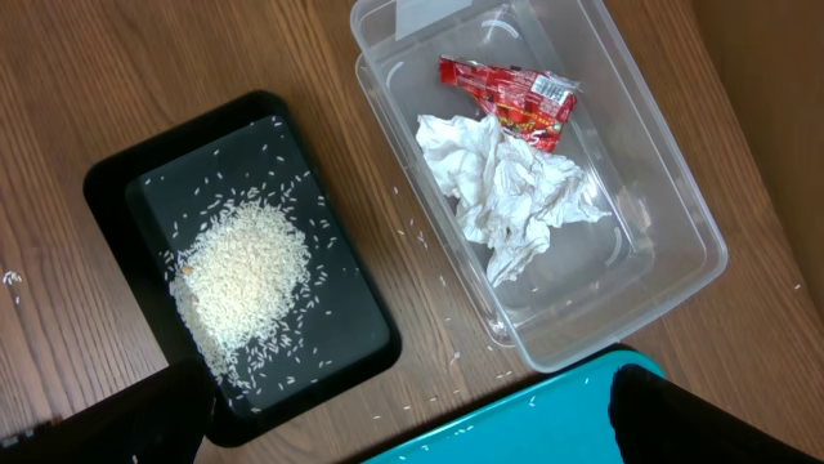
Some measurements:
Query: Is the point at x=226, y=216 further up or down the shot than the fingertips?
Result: up
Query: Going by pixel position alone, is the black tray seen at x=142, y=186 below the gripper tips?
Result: no
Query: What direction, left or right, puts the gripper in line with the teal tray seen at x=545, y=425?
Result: right
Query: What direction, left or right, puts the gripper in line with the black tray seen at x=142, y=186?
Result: left
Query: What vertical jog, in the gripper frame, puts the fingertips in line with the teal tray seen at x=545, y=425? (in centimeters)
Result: 28.3 down
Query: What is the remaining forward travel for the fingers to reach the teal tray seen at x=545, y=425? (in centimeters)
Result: 21.8
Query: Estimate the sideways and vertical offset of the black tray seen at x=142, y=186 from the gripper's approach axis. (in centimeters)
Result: 25.4 to the left and 5.9 down
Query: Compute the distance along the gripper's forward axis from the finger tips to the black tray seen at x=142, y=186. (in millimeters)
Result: 296
